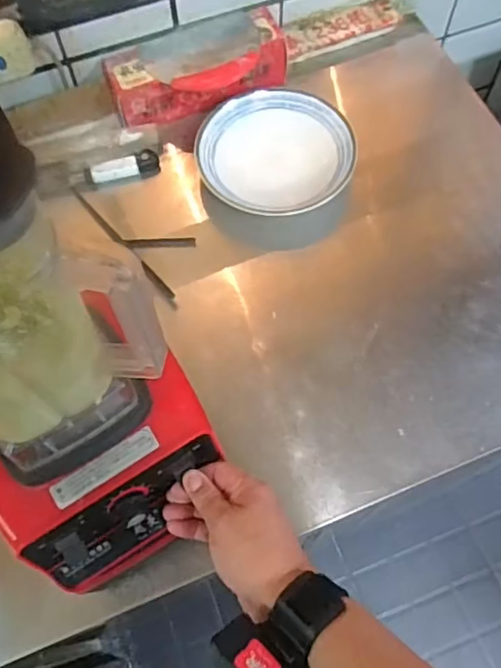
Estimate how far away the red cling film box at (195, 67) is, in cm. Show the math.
Edge pixels: (112, 98), (285, 39)
Real span ~ 24.1 cm
Apparent span = sqrt((285 - 112)**2 + (98 - 39)**2) = 183 px
Focal length ~ 590 px
Distance = focal length * real span / apparent span = 590 * 24.1 / 183 = 77.7 cm
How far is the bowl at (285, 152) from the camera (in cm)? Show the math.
Edge pixels: (194, 152), (356, 152)
Real span ~ 20.8 cm
Apparent span = 356 - 194 = 162 px
Distance = focal length * real span / apparent span = 590 * 20.8 / 162 = 75.8 cm
